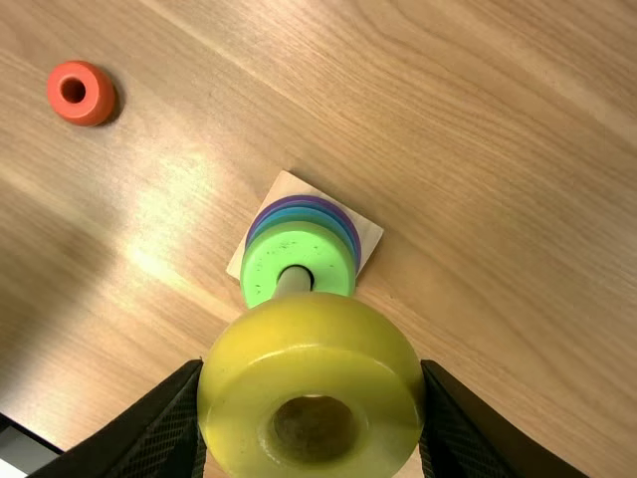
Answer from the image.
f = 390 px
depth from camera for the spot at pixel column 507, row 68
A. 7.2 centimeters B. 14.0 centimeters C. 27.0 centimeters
C
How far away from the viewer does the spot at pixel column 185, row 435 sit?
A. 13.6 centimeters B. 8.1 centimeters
B
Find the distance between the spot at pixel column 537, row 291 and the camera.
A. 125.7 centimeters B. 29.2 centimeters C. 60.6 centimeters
B
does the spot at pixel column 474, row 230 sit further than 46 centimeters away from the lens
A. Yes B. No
B
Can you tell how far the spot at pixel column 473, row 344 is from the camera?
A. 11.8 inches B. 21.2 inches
A
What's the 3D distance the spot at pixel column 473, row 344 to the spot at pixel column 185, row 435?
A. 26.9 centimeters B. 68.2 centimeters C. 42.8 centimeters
A
